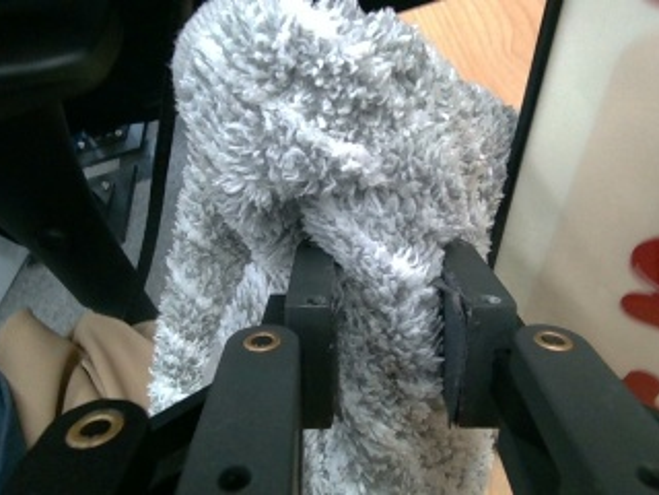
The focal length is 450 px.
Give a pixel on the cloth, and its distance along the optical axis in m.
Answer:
[342, 135], 0.086 m

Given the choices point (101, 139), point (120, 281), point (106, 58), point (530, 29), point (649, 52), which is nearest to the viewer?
point (649, 52)

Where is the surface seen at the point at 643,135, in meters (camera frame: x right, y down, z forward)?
(0.055, -0.020, 0.076)

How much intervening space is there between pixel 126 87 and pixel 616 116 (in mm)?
1315

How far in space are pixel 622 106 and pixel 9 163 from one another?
1.097 ft

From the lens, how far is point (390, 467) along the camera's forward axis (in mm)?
93

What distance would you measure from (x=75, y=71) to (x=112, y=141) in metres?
1.41

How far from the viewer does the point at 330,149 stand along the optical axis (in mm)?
84

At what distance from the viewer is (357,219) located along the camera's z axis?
3.54 inches

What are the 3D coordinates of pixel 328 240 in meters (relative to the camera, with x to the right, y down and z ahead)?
(0.000, -0.001, 0.092)

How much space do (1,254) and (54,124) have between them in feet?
3.88

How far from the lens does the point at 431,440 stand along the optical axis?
93mm

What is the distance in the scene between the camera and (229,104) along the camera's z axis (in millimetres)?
87

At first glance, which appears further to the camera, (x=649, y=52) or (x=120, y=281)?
(x=120, y=281)

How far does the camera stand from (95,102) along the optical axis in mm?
1238

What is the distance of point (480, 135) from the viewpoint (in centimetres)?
9.1

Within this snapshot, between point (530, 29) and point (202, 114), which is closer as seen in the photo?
point (202, 114)

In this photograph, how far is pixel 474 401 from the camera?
0.08 m
